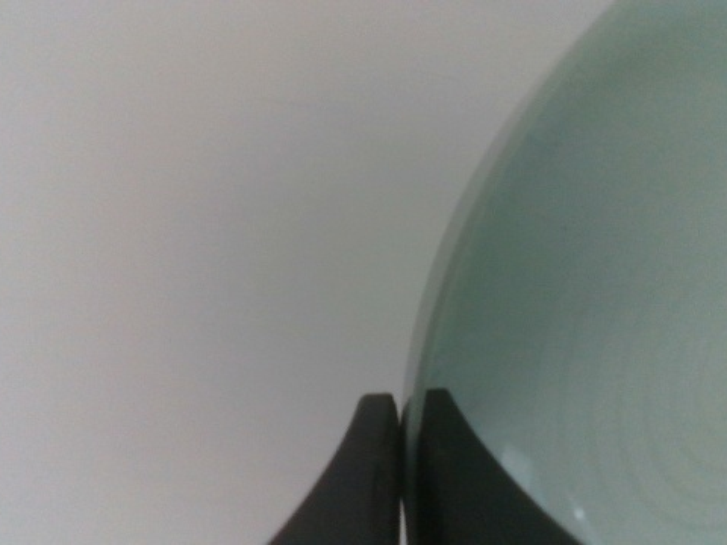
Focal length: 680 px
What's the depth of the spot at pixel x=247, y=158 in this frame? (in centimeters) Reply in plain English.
The spot at pixel x=247, y=158 sits 24 centimeters from the camera.

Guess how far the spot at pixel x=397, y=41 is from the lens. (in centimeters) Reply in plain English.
The spot at pixel x=397, y=41 lies at roughly 25 centimeters from the camera.

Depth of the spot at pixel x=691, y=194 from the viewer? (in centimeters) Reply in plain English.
The distance between the lens and the spot at pixel x=691, y=194 is 15 centimeters.

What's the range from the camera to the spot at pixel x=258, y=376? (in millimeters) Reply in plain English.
Along the camera's viewing axis, the spot at pixel x=258, y=376 is 245 millimeters out.

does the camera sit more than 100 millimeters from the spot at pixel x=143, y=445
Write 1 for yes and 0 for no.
1

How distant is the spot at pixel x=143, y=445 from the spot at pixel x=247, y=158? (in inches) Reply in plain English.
A string stretched from the spot at pixel x=247, y=158 to the spot at pixel x=143, y=445 would measure 4 inches.

